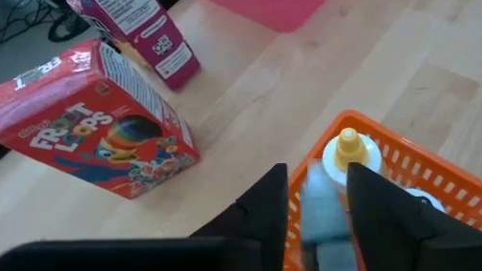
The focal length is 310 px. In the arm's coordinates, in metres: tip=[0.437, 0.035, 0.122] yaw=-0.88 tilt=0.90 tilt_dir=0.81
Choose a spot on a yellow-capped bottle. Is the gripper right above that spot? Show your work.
Yellow-capped bottle: at (347, 153)
Spot straight below the gripper: (330, 239)
Gap right in the image: about 0.012 m
Gap up in the image: about 0.013 m
Image right, in the arm's axes = (cos(yaw), sin(yaw)) = (cos(-0.88), sin(-0.88)) = (0.637, -0.771)
Image up, in the arm's axes = (-sin(yaw), cos(yaw)) = (0.771, 0.637)
Move = gap right * image right + gap up * image up = 0.012 * (0.637, -0.771) + 0.013 * (0.771, 0.637) = (0.018, -0.001) m
New position = tip + move = (0.437, 0.035) + (0.018, -0.001) = (0.455, 0.034) m
Distance to move = sqrt(0.018^2 + (-0.001)^2) = 0.018 m
Lined up (within 0.02 m)? 0.018 < 0.02, so yes
